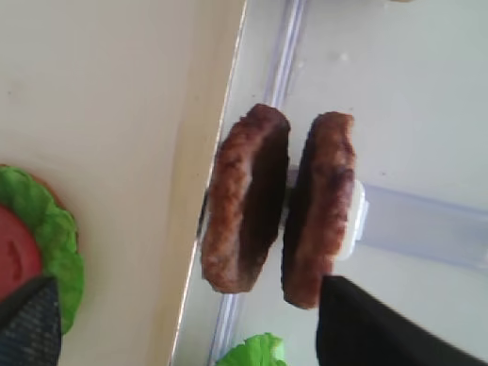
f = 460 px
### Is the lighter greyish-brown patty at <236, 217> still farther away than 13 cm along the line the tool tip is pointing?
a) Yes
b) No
b

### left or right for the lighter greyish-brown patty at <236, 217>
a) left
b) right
b

